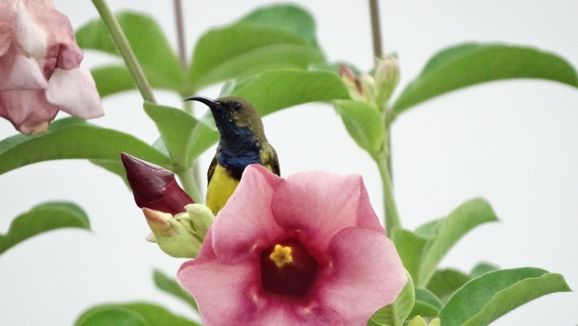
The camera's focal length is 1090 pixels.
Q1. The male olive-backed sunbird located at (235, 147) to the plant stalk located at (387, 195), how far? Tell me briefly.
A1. Roughly 103 mm.

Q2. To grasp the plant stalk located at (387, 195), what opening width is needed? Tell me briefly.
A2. 5 mm, roughly.

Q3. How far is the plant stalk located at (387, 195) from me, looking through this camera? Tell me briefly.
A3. Maybe 600 mm.

